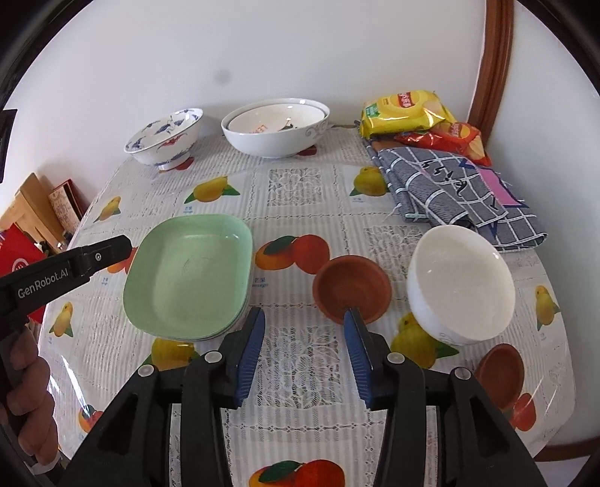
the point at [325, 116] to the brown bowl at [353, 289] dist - 313 mm
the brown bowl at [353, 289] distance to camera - 217 mm
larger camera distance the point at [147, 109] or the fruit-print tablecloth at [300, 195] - The point at [147, 109]
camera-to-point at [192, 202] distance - 316 mm
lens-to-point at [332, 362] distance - 192 mm
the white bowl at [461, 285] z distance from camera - 214 mm
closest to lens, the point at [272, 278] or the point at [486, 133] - The point at [272, 278]
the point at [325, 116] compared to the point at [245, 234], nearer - The point at [245, 234]
